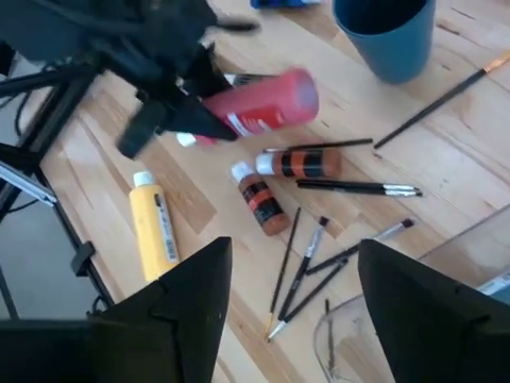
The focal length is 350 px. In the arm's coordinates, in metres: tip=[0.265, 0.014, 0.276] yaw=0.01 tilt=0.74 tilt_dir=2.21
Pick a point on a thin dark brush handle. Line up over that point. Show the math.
Thin dark brush handle: at (477, 76)
Going straight down, the gripper lands at: (406, 265)
Offset right in the picture: about 0.086 m
Offset up in the picture: about 0.191 m
Picture right, in the arm's axes = (cos(yaw), sin(yaw)) = (cos(0.01), sin(0.01)) = (1.000, 0.010)
Picture up, in the arm's axes = (-sin(yaw), cos(yaw)) = (-0.010, 1.000)
Move = offset right * picture right + offset up * picture up = 0.086 * (1.000, 0.010) + 0.191 * (-0.010, 1.000) = (0.084, 0.192) m
New position = tip + move = (0.265, 0.014) + (0.084, 0.192) = (0.349, 0.206) m
Length of the move = sqrt(0.084^2 + 0.192^2) = 0.210 m
Lined up to begin with (within 0.02 m)? 0.210 >= 0.02, so no
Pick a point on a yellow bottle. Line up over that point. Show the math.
Yellow bottle: at (158, 253)
Going straight down, the gripper lands at: (406, 265)
Offset right in the picture: about -0.309 m
Offset up in the picture: about 0.016 m
Picture right, in the arm's axes = (cos(yaw), sin(yaw)) = (cos(0.01), sin(0.01)) = (1.000, 0.010)
Picture up, in the arm's axes = (-sin(yaw), cos(yaw)) = (-0.010, 1.000)
Move = offset right * picture right + offset up * picture up = -0.309 * (1.000, 0.010) + 0.016 * (-0.010, 1.000) = (-0.309, 0.013) m
New position = tip + move = (0.265, 0.014) + (-0.309, 0.013) = (-0.044, 0.027) m
Length of the move = sqrt((-0.309)^2 + 0.013^2) = 0.309 m
Lined up to begin with (within 0.02 m)? 0.309 >= 0.02, so no
